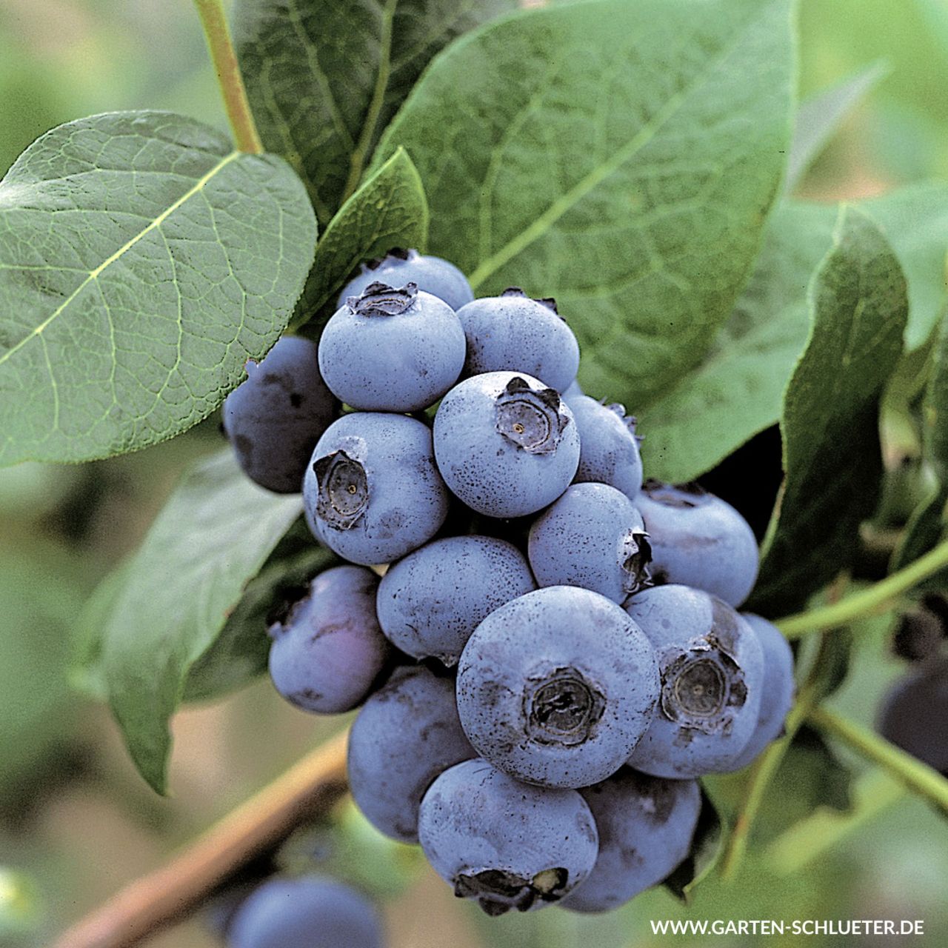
Question: Give me the depth of the ripe blueberry at 558,686. (Unit: cm)
Answer: Depth: 11.7 centimetres.

Question: I want to know how far the blueberry cluster at 505,598 is from the camera. (Unit: cm)
Answer: Estimated at 12.5 centimetres.

Question: Please tell me the depth of the point at 678,244 as seen from the camera. (Unit: cm)
Answer: Roughly 16.0 centimetres.

